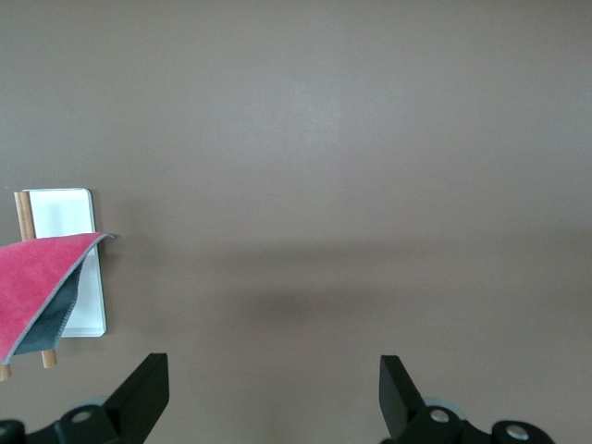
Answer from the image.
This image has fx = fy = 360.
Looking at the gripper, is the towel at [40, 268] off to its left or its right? left
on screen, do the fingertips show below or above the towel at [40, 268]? below
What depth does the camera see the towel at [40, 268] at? about 454 millimeters
